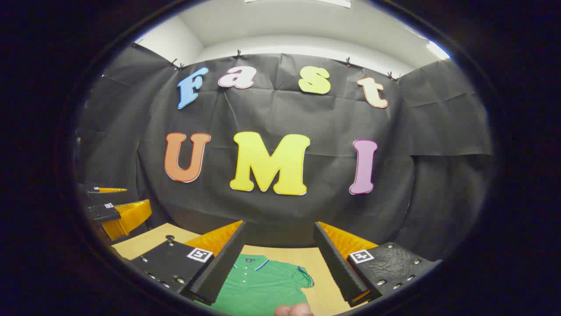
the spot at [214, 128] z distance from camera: 25.4 in
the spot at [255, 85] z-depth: 27.0 in
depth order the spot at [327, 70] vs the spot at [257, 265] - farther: the spot at [327, 70]
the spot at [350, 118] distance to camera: 26.3 in
